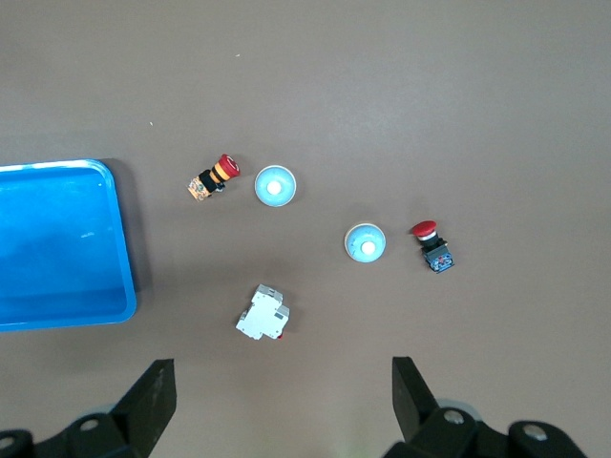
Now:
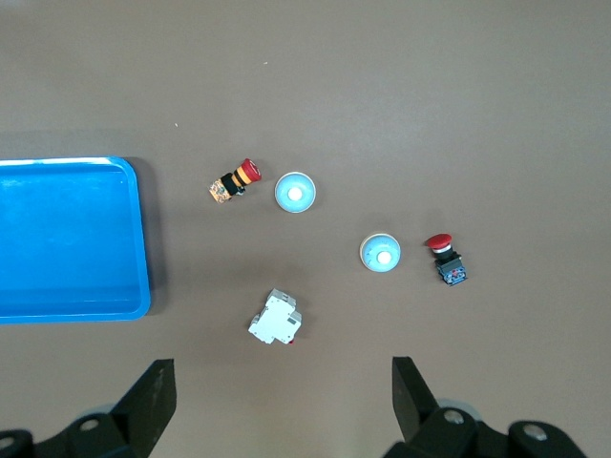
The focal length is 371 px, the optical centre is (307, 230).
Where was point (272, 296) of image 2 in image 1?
[258, 291]
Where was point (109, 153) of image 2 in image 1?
[85, 155]
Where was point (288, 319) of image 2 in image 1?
[275, 314]
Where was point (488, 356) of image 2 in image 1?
[479, 342]
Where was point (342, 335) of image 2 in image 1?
[331, 327]
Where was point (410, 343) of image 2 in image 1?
[400, 333]
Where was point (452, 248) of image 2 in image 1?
[437, 235]
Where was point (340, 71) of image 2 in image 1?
[314, 59]
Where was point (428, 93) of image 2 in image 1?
[405, 78]
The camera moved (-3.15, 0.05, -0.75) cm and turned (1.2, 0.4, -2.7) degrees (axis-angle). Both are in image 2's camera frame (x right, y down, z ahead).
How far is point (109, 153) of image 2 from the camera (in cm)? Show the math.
Same point in image 1: (85, 155)
Lens distortion: small
With the camera's turn undone = (85, 155) rotated by (-1.2, -0.4, 2.7) degrees = (86, 152)
Disparity in x = 86 - 109 = -23 px
Pixels from centre = 86 - 307 = -221 px
Depth = (focal length * move right - pixels from centre * move ahead) / disparity = (371 * (-3.15) - (-221) * (-0.75)) / (-23) = (-1168.65 - 165.75) / (-23) = -1334.4 / (-23) = 58.0 cm
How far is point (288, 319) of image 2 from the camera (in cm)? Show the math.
Same point in image 1: (275, 314)
Lens distortion: small
With the camera's turn undone = (275, 314) rotated by (-1.2, -0.4, 2.7) degrees = (268, 321)
Disparity in x = 268 - 288 = -20 px
Pixels from centre = 268 - 307 = -39 px
Depth = (focal length * move right - pixels from centre * move ahead) / disparity = (371 * (-3.15) - (-39) * (-0.75)) / (-20) = (-1168.65 - 29.25) / (-20) = -1197.9 / (-20) = 59.9 cm
